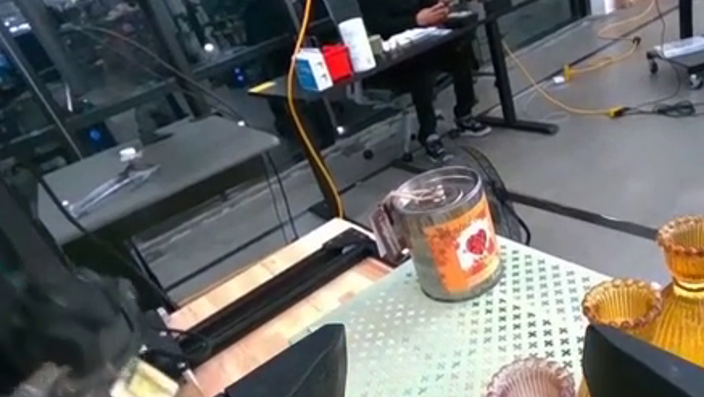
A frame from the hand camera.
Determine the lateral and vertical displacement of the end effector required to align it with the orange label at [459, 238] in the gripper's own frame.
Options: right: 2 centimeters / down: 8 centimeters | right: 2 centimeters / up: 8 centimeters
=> right: 2 centimeters / down: 8 centimeters
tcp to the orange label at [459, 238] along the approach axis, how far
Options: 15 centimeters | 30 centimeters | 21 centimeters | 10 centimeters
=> 30 centimeters
